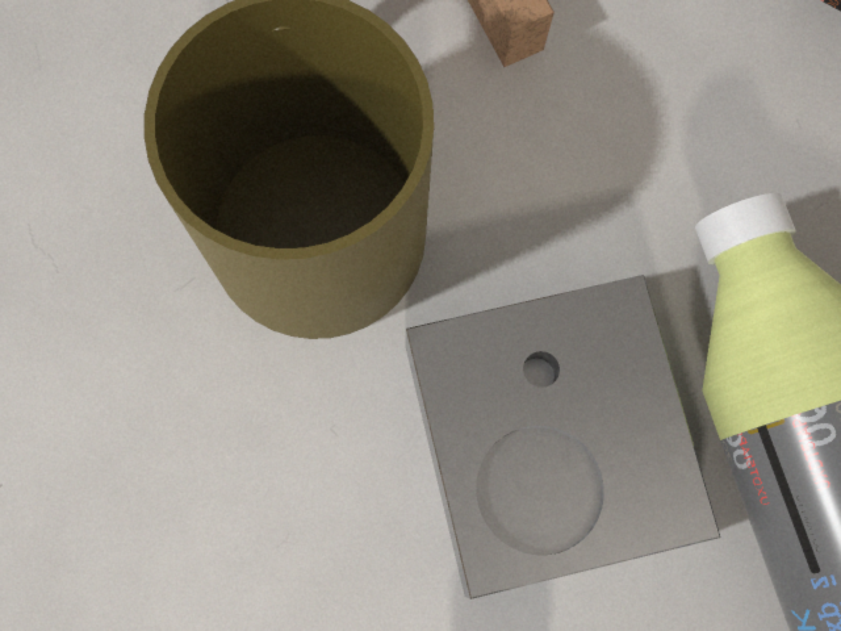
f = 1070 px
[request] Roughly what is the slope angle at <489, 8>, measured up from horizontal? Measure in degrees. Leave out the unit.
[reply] 90
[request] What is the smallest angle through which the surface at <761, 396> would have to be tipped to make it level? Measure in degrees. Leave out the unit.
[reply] 47
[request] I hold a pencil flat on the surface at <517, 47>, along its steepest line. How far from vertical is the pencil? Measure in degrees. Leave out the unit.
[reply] 0
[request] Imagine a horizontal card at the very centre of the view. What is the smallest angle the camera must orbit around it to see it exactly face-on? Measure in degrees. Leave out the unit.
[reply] 13
